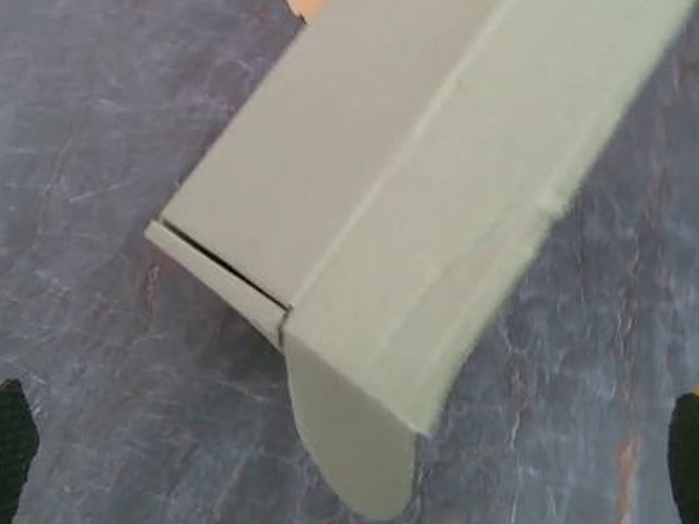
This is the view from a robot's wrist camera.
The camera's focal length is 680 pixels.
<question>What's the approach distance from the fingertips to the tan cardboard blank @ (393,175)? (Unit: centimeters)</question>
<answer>4.8cm.</answer>
